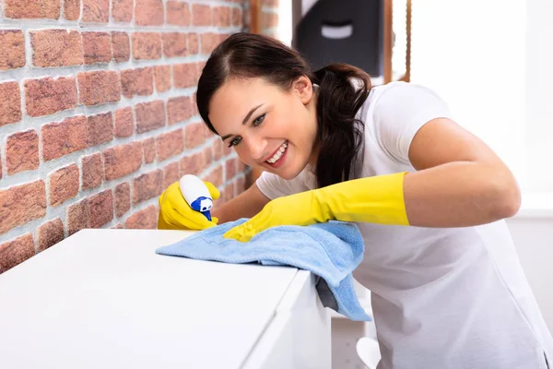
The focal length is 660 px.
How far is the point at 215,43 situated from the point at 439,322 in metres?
1.22

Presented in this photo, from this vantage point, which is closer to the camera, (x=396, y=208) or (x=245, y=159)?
(x=396, y=208)

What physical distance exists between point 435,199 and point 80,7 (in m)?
0.77

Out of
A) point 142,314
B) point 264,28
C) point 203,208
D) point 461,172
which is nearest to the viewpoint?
point 142,314

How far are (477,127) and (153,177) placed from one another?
5.12 feet

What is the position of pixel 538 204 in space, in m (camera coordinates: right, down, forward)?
(0.99, 0.07, 2.50)

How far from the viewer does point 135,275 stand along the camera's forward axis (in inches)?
37.9

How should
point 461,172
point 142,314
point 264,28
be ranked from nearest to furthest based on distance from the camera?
point 142,314
point 461,172
point 264,28

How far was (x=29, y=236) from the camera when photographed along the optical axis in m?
1.14

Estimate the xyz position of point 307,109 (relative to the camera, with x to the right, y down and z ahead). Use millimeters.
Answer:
(64, -156, 1383)

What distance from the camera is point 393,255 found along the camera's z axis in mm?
1304

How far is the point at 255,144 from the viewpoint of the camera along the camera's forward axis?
50.8 inches

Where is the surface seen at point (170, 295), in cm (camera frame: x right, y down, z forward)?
(-14, 14, 86)

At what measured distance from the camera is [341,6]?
2.24 metres

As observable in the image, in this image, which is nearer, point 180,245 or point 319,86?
point 180,245

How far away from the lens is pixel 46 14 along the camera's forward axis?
117cm

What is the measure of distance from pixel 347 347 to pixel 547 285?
0.89m

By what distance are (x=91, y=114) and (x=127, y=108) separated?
0.18 m

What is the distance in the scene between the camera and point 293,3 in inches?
90.0

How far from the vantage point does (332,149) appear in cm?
131

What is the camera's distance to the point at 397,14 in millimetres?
2467

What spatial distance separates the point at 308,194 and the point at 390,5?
1341 millimetres

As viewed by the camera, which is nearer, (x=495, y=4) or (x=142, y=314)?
(x=142, y=314)
